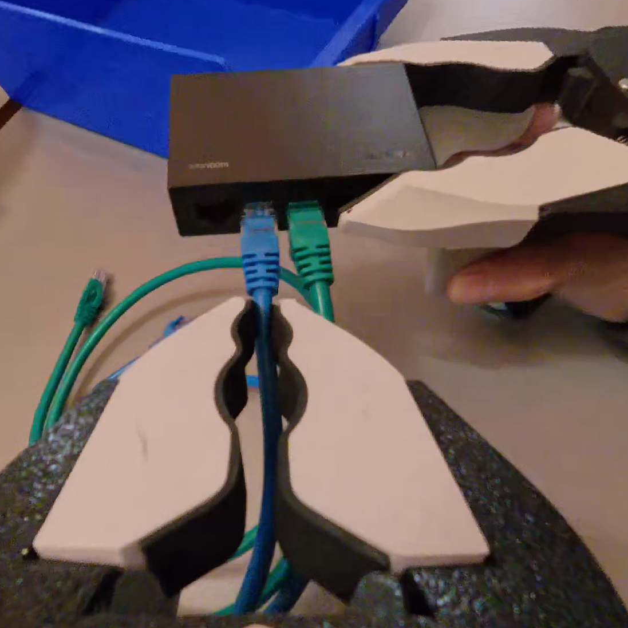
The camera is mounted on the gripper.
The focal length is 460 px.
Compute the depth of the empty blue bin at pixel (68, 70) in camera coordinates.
30.1 cm.
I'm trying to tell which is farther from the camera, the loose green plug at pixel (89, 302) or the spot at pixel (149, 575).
The loose green plug at pixel (89, 302).
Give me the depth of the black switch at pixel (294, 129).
15.2 cm.
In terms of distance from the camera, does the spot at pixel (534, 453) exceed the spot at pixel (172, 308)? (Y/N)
N.
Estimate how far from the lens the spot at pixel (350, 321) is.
27.1 cm.
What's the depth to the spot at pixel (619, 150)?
15.8 cm.
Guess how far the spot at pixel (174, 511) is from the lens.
6.4 cm.
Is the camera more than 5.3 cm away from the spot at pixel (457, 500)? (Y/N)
Y.
